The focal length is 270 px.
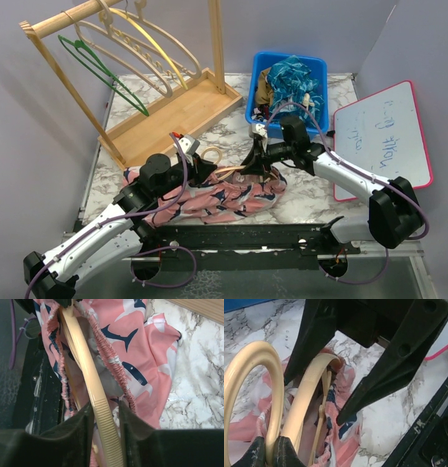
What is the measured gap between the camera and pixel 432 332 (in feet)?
0.610

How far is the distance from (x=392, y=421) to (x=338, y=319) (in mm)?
276

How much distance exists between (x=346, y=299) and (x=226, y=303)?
0.829ft

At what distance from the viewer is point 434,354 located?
1.770 feet

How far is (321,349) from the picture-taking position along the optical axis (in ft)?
0.940

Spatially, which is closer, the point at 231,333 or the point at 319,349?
the point at 319,349

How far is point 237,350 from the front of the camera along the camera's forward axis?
408mm

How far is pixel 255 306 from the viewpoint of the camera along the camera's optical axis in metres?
0.474

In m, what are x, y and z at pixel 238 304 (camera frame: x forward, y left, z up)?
(0.435, 0.163, 0.131)

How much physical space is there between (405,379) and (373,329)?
0.052 m

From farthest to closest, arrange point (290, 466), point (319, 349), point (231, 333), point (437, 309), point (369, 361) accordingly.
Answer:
point (369, 361)
point (231, 333)
point (319, 349)
point (437, 309)
point (290, 466)

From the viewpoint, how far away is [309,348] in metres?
0.245

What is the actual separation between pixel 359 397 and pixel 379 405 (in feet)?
0.933

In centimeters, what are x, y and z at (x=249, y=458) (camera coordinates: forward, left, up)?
(10.0, 3.4, -3.0)

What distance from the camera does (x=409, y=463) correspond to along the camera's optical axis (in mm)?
457

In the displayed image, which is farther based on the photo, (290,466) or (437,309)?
(437,309)

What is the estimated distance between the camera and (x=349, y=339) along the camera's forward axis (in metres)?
0.544

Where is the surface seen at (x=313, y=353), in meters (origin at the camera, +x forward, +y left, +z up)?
(0.256, 0.022, 0.028)

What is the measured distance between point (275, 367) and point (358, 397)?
95mm

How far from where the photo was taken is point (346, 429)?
311mm

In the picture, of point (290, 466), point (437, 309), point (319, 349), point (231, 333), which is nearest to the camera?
point (290, 466)

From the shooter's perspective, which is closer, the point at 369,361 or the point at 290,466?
the point at 290,466

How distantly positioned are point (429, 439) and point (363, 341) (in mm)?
304
